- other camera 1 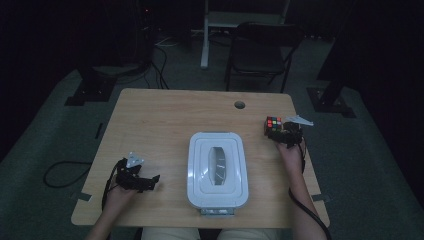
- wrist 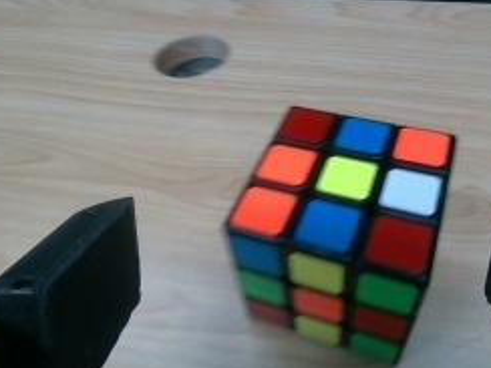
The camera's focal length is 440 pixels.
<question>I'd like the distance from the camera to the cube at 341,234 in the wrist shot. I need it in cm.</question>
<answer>11.4 centimeters</answer>
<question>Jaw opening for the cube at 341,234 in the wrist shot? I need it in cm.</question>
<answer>5.4 centimeters</answer>
